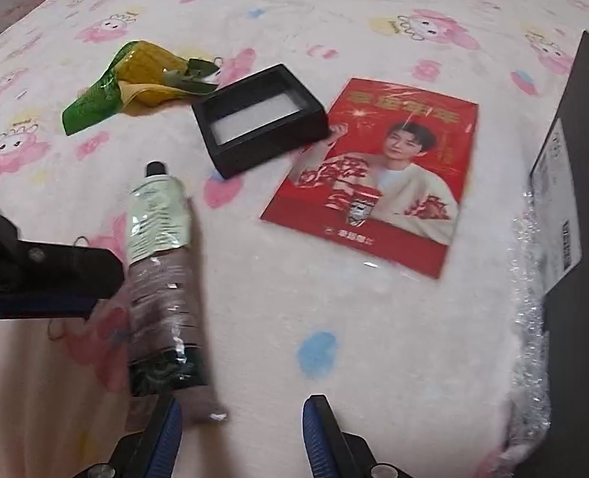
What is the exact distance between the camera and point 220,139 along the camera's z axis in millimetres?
215

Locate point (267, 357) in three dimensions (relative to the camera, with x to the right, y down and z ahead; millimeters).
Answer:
(-10, 47, 139)

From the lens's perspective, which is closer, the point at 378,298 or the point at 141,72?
the point at 378,298

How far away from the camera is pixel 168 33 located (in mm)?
319

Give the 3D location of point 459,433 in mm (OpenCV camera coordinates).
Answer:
(66, 69, 115)

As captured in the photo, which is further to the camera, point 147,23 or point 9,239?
point 147,23

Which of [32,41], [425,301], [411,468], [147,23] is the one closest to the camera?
[411,468]

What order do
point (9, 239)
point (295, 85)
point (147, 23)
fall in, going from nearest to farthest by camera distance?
point (9, 239), point (295, 85), point (147, 23)

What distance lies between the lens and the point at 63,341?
15.1 cm

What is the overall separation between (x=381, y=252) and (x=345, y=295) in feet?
0.08

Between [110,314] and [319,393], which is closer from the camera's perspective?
[319,393]

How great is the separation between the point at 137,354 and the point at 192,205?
8.7cm

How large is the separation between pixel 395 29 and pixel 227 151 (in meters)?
0.21

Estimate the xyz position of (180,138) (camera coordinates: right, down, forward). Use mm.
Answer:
(-71, -67, 223)

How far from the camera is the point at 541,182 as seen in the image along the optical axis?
17.3cm

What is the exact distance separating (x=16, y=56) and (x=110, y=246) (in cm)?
50.8

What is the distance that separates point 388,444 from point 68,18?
688 millimetres

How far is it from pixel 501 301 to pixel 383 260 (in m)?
0.06

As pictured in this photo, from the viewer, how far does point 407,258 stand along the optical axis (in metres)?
0.15

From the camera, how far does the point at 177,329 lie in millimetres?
133

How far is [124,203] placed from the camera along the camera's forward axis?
196mm

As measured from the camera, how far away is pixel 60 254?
8.7 centimetres

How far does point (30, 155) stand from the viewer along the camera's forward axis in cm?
23.8
